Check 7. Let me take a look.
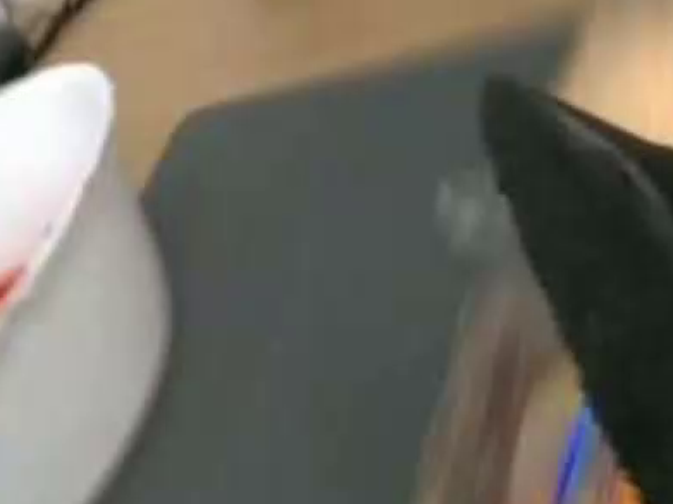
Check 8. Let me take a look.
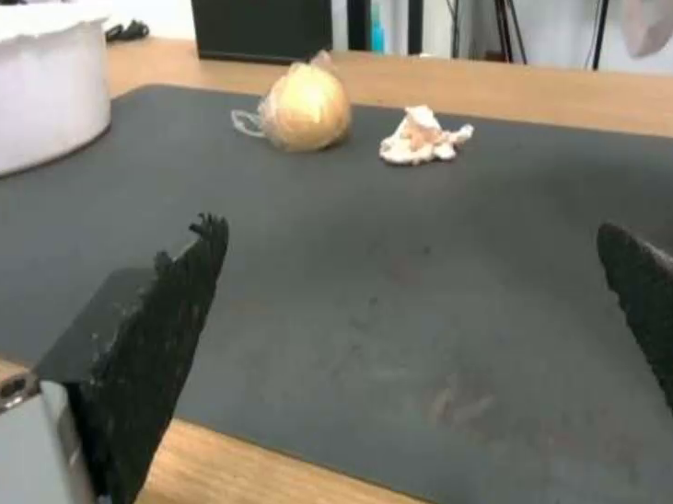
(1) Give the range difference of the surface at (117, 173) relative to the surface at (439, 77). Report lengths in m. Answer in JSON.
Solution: {"result_m": -0.211}
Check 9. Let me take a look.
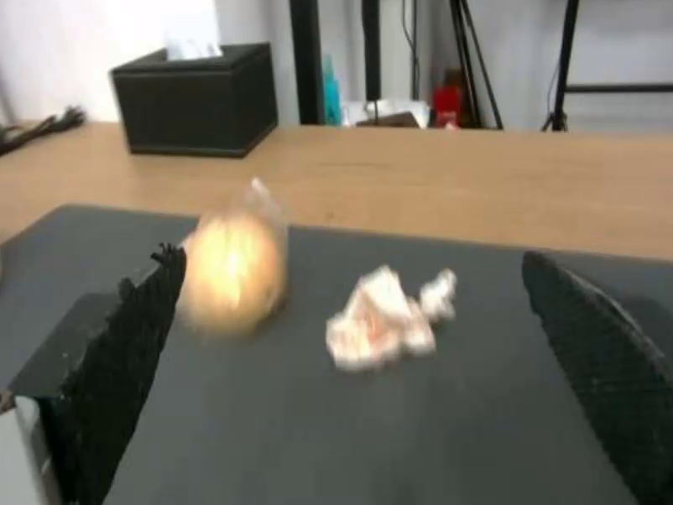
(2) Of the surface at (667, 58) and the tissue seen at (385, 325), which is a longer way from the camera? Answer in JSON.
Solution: {"result": "surface at (667, 58)"}
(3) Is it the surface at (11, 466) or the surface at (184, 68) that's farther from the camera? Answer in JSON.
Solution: {"result": "surface at (184, 68)"}
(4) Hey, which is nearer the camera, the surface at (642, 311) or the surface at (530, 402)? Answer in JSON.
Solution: {"result": "surface at (642, 311)"}
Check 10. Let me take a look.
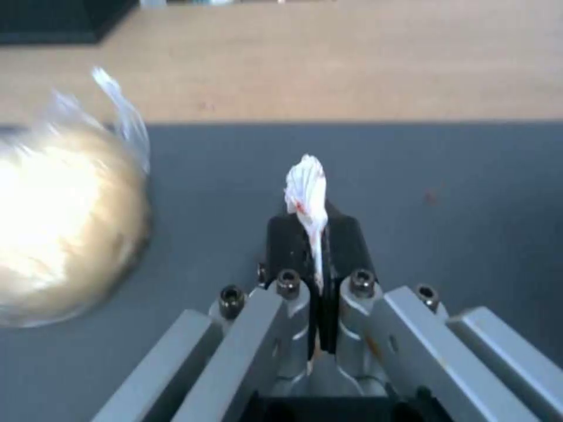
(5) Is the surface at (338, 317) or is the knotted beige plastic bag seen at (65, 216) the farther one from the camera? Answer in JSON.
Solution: {"result": "knotted beige plastic bag seen at (65, 216)"}
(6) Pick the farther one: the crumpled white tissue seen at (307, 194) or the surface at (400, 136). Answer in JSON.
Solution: {"result": "surface at (400, 136)"}
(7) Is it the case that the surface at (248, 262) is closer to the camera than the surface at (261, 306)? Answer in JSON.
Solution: {"result": false}
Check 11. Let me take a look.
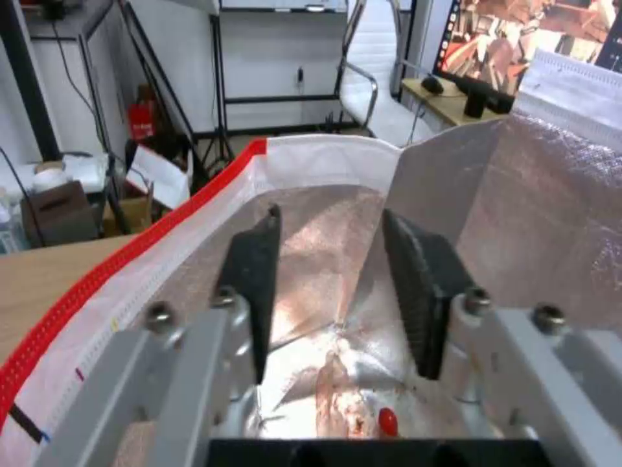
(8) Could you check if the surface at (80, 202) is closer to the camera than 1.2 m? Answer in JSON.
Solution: {"result": true}
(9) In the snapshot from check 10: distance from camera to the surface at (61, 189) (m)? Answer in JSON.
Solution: {"result_m": 0.125}
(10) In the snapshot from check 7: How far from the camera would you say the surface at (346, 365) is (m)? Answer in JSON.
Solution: {"result_m": 0.372}
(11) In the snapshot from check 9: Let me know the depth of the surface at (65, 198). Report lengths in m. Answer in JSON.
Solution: {"result_m": 0.515}
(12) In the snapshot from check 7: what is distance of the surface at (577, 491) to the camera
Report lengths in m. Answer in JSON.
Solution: {"result_m": 0.291}
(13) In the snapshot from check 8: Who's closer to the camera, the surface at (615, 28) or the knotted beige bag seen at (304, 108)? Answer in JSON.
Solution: {"result": "knotted beige bag seen at (304, 108)"}
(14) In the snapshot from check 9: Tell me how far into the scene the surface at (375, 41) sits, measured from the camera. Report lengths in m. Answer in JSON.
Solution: {"result_m": 1.195}
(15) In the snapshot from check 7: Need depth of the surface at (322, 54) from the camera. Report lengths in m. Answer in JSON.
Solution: {"result_m": 0.558}
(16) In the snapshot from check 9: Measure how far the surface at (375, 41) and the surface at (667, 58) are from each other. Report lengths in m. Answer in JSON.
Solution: {"result_m": 2.058}
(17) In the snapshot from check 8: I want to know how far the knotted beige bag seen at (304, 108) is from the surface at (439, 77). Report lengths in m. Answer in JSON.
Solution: {"result_m": 0.293}
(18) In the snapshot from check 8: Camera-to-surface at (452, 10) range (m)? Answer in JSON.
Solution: {"result_m": 1.708}
